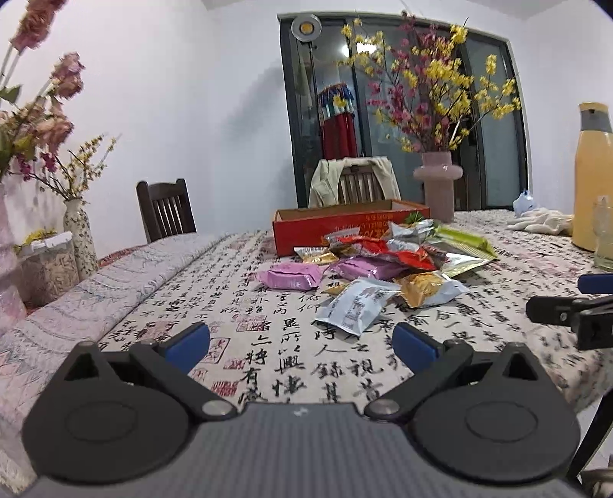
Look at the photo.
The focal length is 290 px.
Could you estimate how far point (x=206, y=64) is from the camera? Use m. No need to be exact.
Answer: 1.8 meters.
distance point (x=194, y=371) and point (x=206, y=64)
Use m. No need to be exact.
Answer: 2.3 meters.
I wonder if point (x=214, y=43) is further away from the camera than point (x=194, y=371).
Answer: Yes.
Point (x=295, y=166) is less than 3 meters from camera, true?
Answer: Yes.
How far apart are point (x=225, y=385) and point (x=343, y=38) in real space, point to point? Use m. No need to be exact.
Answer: 2.6 meters.
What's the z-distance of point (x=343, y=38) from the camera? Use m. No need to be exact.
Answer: 1.9 meters.
